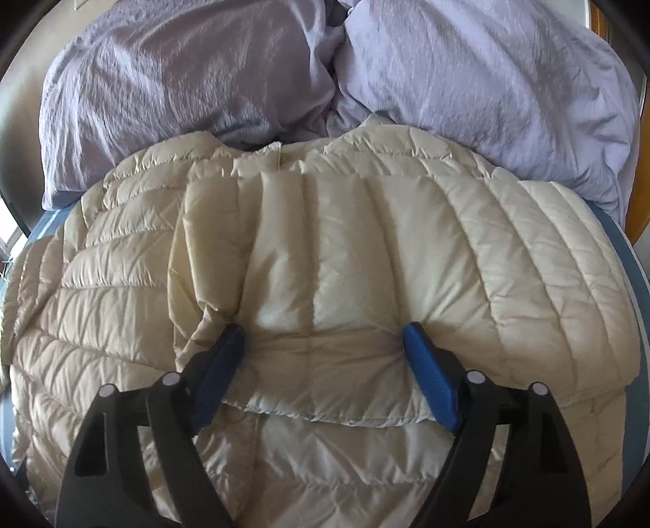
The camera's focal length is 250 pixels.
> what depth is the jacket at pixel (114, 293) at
0.113 meters
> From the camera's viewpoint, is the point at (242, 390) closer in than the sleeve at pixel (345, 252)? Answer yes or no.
yes
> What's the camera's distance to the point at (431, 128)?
0.215 meters
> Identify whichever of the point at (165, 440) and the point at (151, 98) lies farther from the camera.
the point at (151, 98)
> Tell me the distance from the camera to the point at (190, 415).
0.058 meters
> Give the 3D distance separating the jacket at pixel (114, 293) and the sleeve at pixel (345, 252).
0.142 meters
